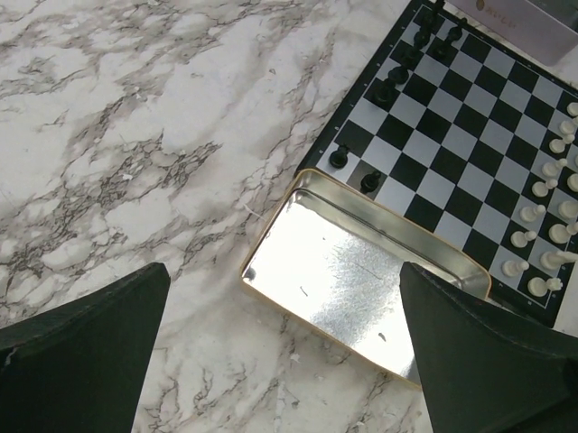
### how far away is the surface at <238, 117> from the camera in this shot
I'd estimate 0.398 m.

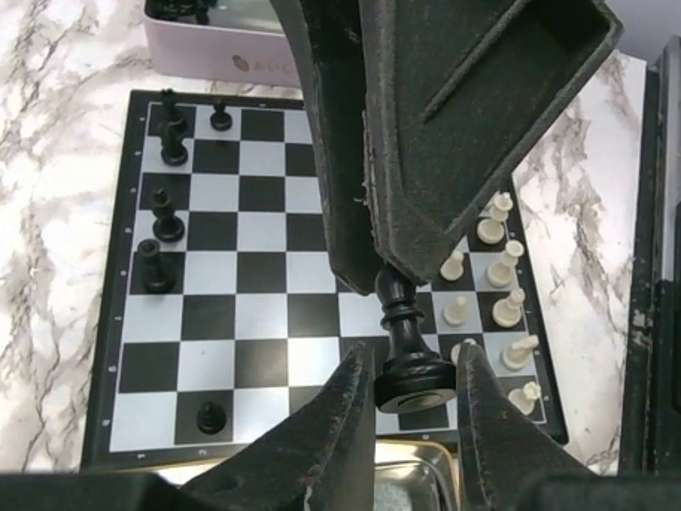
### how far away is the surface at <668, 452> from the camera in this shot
I'd estimate 0.406 m.

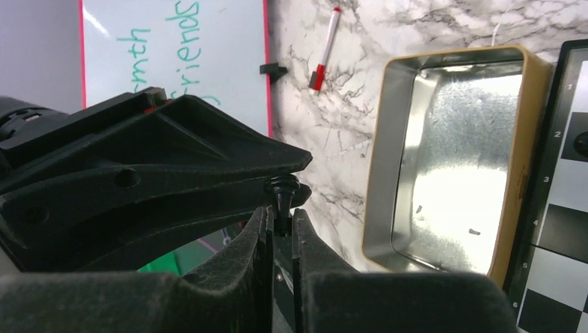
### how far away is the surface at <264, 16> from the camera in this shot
I'd estimate 0.512 m.

